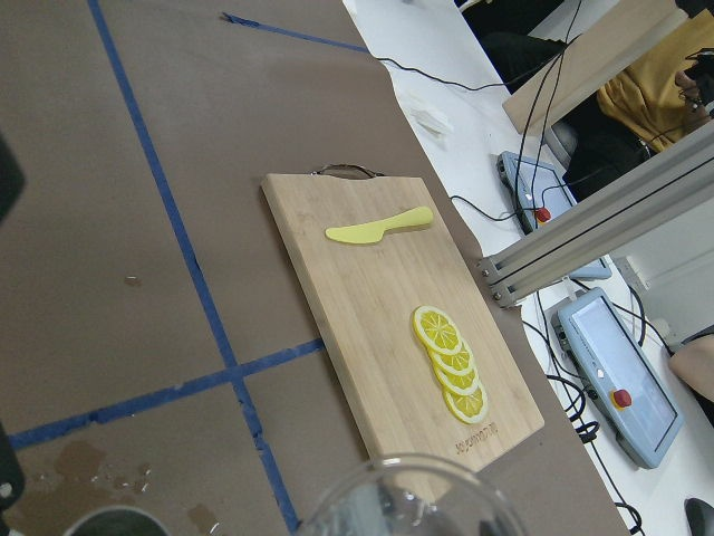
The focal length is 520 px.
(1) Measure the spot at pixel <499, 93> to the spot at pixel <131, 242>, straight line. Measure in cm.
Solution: 112.7 centimetres
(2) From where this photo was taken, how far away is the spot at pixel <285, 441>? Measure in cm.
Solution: 39.6 centimetres
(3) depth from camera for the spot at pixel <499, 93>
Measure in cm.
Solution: 130.0 centimetres
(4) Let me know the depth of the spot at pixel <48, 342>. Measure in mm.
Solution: 330 millimetres
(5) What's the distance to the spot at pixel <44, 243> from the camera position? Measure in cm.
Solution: 35.7 centimetres
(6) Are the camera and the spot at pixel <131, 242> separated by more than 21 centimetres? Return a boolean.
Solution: True
